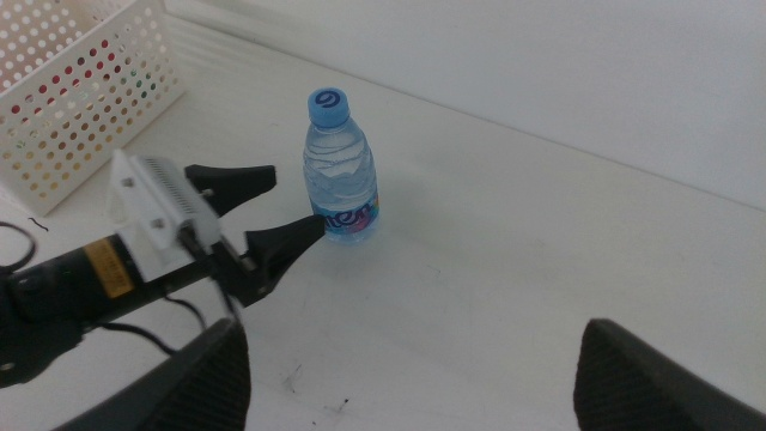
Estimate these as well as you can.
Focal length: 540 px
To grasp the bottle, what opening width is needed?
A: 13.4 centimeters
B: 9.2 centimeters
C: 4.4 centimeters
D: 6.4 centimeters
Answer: D: 6.4 centimeters
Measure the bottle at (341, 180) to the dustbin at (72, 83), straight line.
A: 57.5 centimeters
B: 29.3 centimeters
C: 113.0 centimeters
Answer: B: 29.3 centimeters
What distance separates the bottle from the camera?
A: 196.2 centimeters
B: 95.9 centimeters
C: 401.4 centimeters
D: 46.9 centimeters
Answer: D: 46.9 centimeters
